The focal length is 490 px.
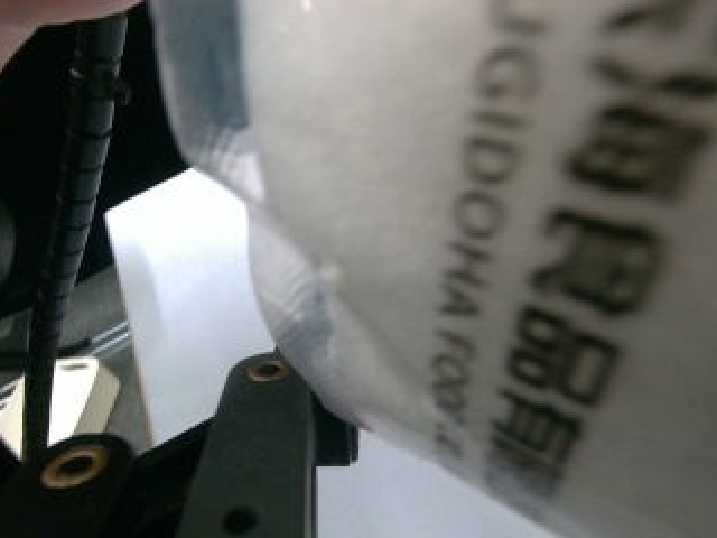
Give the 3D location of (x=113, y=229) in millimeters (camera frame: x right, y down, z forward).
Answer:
(-179, -29, 367)

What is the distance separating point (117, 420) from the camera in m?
1.122

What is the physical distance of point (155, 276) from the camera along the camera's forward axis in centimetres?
32.1

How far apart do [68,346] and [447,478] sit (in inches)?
52.79

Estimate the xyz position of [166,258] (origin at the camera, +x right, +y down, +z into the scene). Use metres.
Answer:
(-0.126, -0.007, 0.329)

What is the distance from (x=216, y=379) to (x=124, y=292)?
0.357ft

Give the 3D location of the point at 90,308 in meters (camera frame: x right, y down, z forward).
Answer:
(-0.723, 0.106, 1.360)

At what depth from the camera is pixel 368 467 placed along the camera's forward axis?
204mm

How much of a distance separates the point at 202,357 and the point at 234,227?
9.7 centimetres

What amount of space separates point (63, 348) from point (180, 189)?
1.125 m

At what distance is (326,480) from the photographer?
0.676 ft

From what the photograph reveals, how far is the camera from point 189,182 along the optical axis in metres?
0.377

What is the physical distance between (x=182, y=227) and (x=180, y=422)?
149mm

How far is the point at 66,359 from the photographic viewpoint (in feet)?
3.854

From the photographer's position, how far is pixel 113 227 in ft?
1.212

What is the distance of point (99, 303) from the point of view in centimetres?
136.4

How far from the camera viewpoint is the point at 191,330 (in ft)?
0.928

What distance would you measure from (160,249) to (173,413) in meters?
0.128
